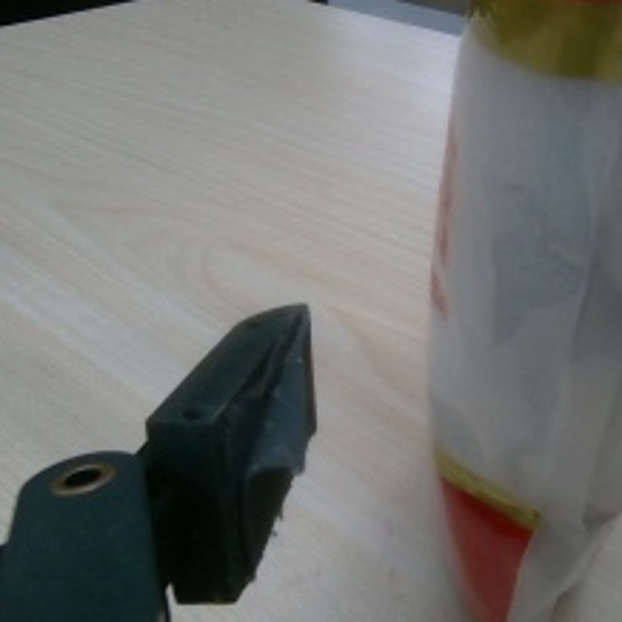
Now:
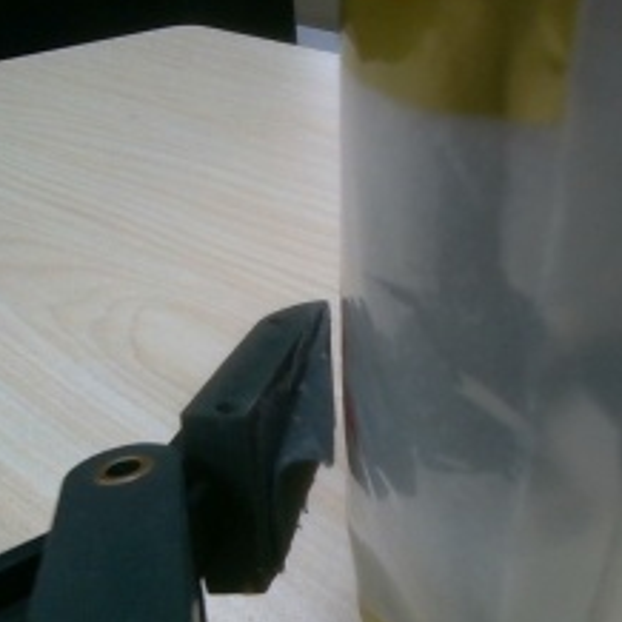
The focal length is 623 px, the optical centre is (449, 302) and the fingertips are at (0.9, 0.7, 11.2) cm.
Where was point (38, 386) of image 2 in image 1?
[128, 310]
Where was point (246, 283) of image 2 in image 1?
[302, 229]
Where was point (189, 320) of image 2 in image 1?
[253, 259]
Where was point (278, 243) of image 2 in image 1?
[328, 195]
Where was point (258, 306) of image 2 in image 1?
[313, 250]
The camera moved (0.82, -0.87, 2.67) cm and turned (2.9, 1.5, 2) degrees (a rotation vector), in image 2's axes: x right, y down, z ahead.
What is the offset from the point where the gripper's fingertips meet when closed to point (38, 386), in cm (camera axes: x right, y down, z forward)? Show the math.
Same point in image 1: (128, 310)
Lens distortion: small
Without the rotation = (128, 310) rotated by (-2.9, -1.5, -2) degrees = (107, 354)
Shift in x = 107 − 38 = 69 px
Pixels from centre = 107 − 449 = -342 px
Depth = (focal length × move right − pixels from centre × move ahead) / shift = (623 × 0.82 − (-342) × 2.67) / 69 = (510.86 − (-913.14)) / 69 = 1424 / 69 = 20.6 cm
Right of the camera = (x − centre x) × depth / focal length = (38 − 449) × 20.6 / 623 = -13.6 cm
Down from the camera = (y − centre y) × depth / focal length = (386 − 302) × 20.6 / 623 = 2.8 cm
Offset = (right, down, depth) − fingertips = (-13.6, 2.8, 20.6) − (0.9, 0.7, 11.2) = (-14.5, 2.1, 9.4) cm
Would the fingertips close on that exact spot? no
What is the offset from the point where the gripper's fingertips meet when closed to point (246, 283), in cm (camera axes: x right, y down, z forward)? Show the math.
Same point in image 1: (302, 229)
Lens distortion: small
Without the rotation = (302, 229) rotated by (-2.9, -1.5, -2) degrees = (283, 266)
Shift in x = 283 − 246 = 37 px
Pixels from centre = 283 − 449 = -166 px
Depth = (focal length × move right − pixels from centre × move ahead) / shift = (623 × 0.82 − (-166) × 2.67) / 37 = (510.86 − (-443.22)) / 37 = 954.08 / 37 = 25.8 cm
Right of the camera = (x − centre x) × depth / focal length = (246 − 449) × 25.8 / 623 = -8.4 cm
Down from the camera = (y − centre y) × depth / focal length = (283 − 302) × 25.8 / 623 = -0.8 cm
Offset = (right, down, depth) − fingertips = (-8.4, -0.8, 25.8) − (0.9, 0.7, 11.2) = (-9.3, -1.5, 14.6) cm
Would the fingertips close on that exact spot? no
